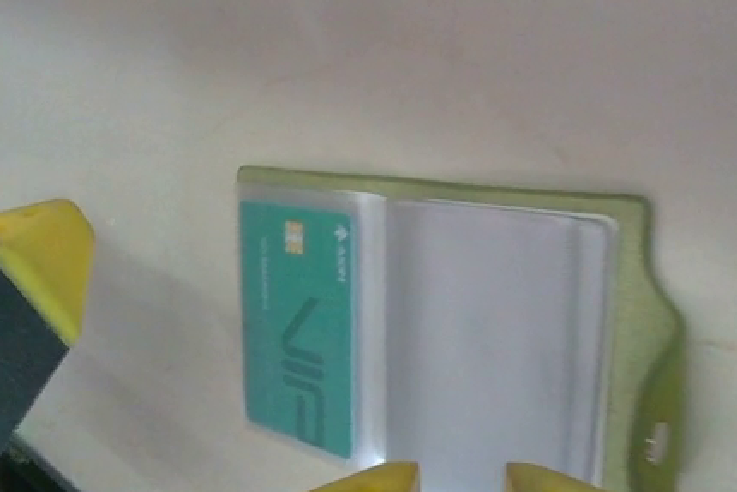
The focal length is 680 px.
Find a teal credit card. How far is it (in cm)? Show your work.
Pixel: (297, 249)
Opposite edges: (297, 206), (297, 437)
Size in the image = 437 − 206 = 231 px
Actual size ≈ 8.6 cm
Distance from the camera = focal length × actual size ÷ size in the image = 680 × 8.6 ÷ 231 = 25.3 cm
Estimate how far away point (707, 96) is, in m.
0.16
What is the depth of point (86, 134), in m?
0.31
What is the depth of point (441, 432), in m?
0.21
